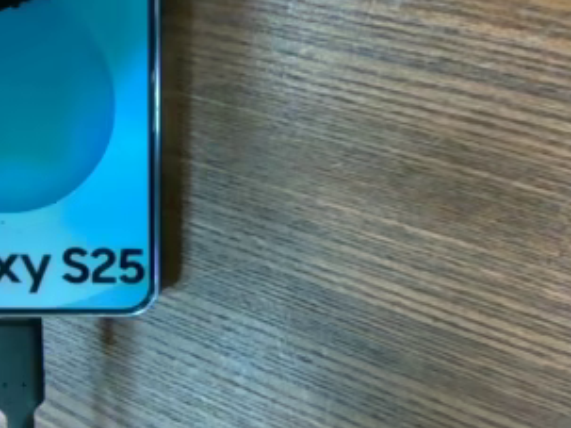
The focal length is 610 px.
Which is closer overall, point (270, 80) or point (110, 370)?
point (270, 80)

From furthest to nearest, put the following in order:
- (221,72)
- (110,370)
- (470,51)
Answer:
(110,370), (221,72), (470,51)

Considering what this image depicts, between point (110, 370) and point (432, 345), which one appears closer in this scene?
point (432, 345)

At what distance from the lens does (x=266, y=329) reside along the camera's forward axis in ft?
0.474

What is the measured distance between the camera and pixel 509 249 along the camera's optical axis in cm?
11.9

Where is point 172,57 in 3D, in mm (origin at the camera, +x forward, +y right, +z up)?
(137, -26, 35)

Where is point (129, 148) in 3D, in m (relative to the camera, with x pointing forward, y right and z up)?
(0.128, -0.033, 0.014)

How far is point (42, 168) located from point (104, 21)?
0.033 m

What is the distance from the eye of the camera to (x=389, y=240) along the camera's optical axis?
5.03 inches

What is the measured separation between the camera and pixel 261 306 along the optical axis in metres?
0.144

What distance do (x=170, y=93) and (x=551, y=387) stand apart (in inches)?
4.01

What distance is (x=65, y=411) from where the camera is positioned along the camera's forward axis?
177 mm

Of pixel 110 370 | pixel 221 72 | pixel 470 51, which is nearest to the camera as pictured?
pixel 470 51

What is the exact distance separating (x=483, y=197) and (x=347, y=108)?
32 millimetres

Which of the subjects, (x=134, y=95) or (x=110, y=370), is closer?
(x=134, y=95)

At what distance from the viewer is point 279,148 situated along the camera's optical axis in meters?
0.132

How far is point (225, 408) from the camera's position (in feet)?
0.507

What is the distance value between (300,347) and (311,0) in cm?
7.6

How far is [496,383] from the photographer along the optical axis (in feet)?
0.415

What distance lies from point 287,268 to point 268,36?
2.01 inches

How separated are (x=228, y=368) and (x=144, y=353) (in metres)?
0.025

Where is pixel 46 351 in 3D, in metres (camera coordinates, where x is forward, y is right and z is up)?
(0.174, -0.067, -0.038)

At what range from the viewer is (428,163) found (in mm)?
121
